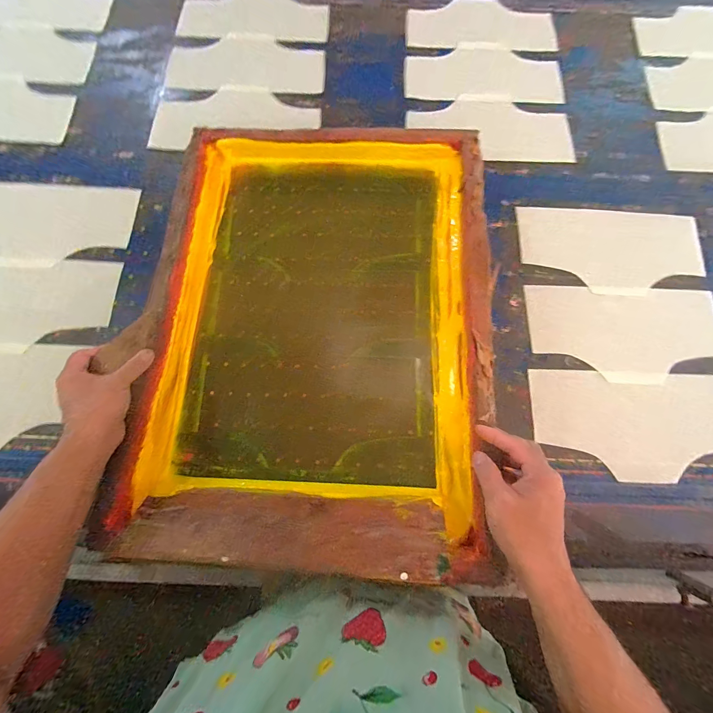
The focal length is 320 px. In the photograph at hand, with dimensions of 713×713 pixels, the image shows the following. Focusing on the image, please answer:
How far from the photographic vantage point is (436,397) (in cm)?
47.3

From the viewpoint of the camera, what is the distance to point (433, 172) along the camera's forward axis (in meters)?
0.60

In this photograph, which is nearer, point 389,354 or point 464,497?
point 464,497

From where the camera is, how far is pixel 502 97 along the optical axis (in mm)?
669

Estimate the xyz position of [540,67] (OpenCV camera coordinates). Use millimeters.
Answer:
(402, -631, 701)

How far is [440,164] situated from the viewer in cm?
59.4

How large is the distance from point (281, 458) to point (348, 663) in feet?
0.81

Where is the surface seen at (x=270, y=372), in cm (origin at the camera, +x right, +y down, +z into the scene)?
(-13.7, 2.6, 51.5)

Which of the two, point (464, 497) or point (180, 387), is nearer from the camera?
point (464, 497)

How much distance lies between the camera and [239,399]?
503mm

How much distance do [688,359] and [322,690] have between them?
0.69m

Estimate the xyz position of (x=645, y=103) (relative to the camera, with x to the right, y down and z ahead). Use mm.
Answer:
(626, -547, 697)

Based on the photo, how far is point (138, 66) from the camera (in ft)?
2.29

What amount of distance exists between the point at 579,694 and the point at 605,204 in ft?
2.39

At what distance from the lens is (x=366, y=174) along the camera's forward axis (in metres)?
0.61

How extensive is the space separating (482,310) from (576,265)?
275 millimetres

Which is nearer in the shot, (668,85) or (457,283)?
(457,283)

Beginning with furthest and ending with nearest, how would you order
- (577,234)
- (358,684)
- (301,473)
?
(577,234) > (301,473) > (358,684)

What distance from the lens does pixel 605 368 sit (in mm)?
531

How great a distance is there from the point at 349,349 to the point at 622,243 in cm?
53.9

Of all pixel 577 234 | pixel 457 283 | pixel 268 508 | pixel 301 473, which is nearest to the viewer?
pixel 268 508

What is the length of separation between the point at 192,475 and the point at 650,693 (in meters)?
0.54

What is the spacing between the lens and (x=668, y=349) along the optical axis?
54.2 centimetres
